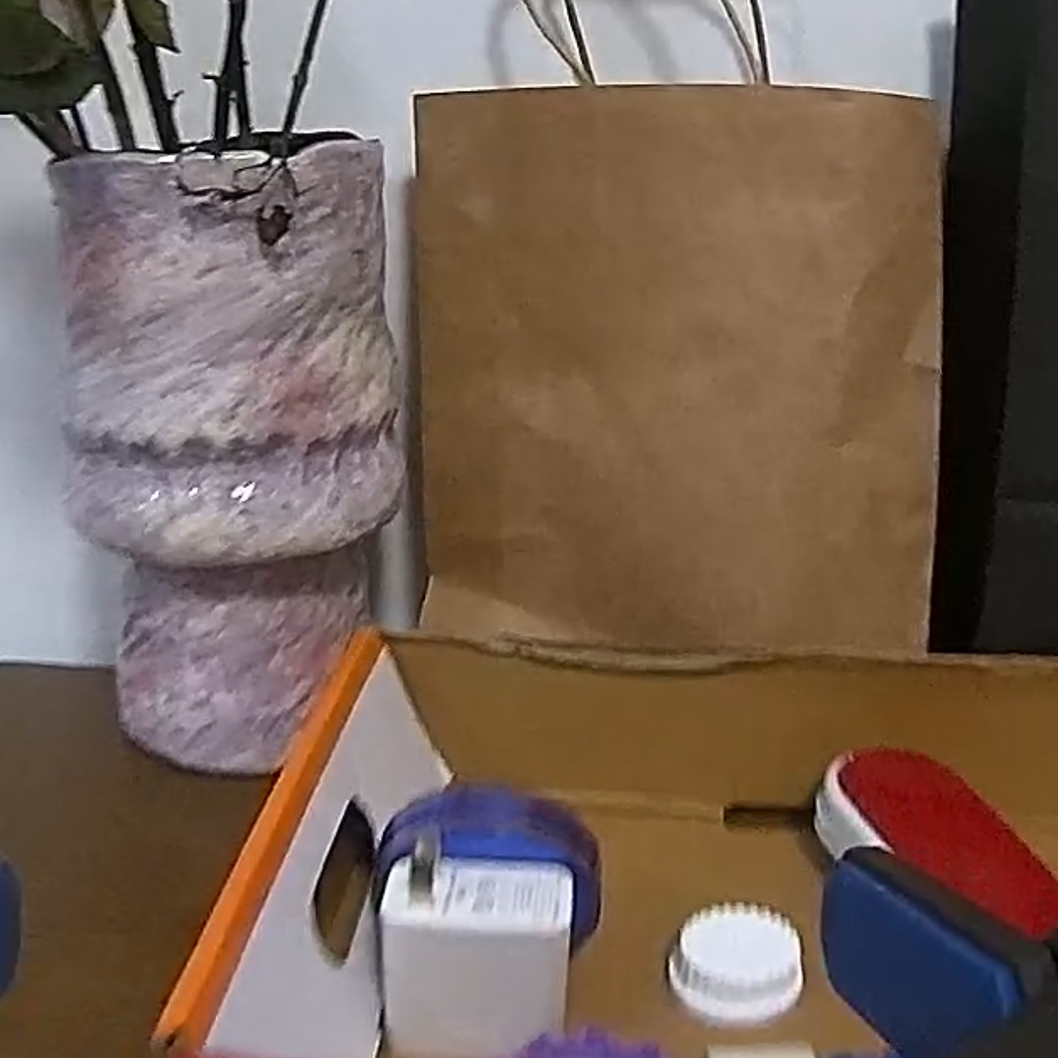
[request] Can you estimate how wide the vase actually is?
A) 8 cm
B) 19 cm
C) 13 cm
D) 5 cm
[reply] C
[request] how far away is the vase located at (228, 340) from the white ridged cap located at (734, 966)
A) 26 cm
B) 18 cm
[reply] A
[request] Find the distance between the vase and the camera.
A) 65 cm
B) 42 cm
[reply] B
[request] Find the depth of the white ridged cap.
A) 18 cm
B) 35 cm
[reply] B
